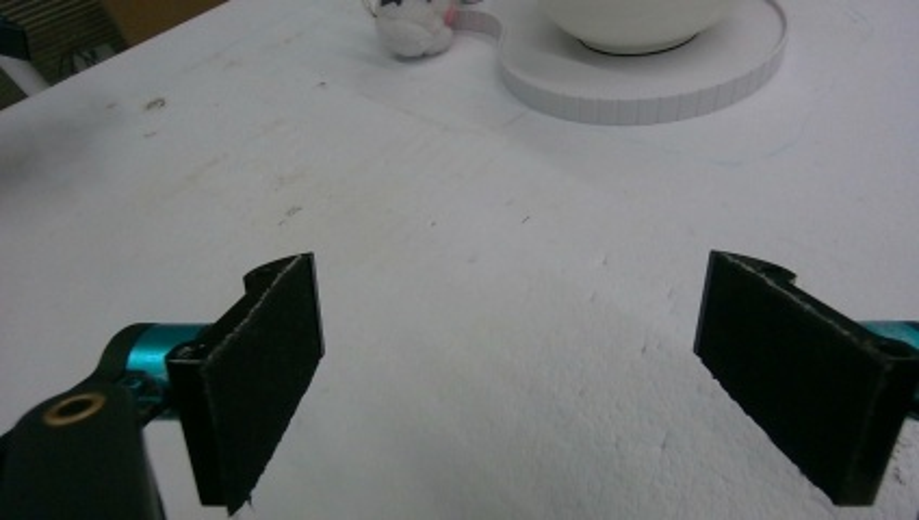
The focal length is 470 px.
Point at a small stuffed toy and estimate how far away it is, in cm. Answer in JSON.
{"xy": [425, 37], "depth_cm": 33.1}
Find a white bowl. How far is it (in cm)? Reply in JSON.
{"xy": [620, 27], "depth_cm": 24.6}
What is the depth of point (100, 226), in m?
0.282
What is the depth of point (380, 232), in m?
0.227
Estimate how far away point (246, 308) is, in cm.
7.6
